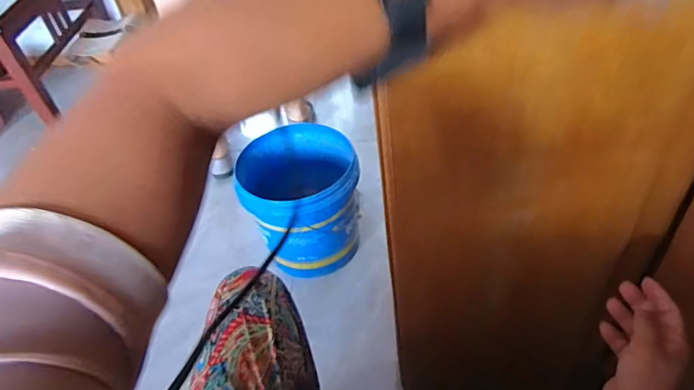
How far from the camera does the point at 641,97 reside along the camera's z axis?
0.38 metres

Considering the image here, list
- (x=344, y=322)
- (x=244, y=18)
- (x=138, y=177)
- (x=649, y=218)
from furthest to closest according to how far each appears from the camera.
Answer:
(x=344, y=322) > (x=649, y=218) > (x=244, y=18) > (x=138, y=177)

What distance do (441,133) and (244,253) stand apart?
0.90 meters

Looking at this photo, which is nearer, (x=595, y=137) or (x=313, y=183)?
(x=595, y=137)

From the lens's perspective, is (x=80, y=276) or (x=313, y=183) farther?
(x=313, y=183)

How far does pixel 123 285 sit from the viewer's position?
0.21m

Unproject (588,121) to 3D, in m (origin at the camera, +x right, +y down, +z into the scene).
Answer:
(0.194, -0.059, 0.398)

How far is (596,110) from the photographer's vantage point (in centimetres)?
39.0

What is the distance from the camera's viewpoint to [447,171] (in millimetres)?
443

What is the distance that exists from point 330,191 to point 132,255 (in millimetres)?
823

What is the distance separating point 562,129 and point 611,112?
3.8 centimetres

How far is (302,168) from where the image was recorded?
1.22 m

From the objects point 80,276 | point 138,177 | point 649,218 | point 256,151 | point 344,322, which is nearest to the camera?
point 80,276

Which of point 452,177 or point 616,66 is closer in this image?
point 616,66

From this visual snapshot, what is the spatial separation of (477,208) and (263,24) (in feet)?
0.96

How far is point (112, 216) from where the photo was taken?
221mm

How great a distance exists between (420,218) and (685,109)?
0.784 feet

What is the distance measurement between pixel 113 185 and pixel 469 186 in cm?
31.7

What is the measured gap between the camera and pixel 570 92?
380mm

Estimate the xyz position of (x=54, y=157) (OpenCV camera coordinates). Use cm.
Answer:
(-12.7, -1.6, 22.0)

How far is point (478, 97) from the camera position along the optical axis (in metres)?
0.39

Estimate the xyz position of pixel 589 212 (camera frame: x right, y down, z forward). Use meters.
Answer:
(0.232, 0.017, 0.470)

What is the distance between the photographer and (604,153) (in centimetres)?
42.0
